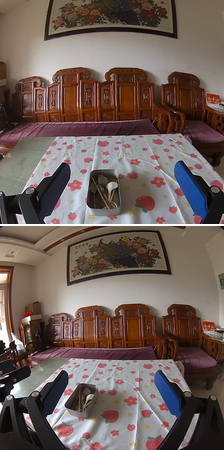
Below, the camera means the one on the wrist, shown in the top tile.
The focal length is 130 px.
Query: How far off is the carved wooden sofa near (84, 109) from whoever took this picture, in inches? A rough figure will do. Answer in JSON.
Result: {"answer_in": 62}
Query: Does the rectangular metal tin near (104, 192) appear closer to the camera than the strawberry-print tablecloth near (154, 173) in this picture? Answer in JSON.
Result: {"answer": true}
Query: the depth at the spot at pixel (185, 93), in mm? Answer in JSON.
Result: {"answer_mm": 1537}
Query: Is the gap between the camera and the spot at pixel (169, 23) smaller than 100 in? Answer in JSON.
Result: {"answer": true}
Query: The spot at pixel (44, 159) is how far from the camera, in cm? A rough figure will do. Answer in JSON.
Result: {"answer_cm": 67}
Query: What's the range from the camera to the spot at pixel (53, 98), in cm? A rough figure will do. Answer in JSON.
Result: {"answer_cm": 159}
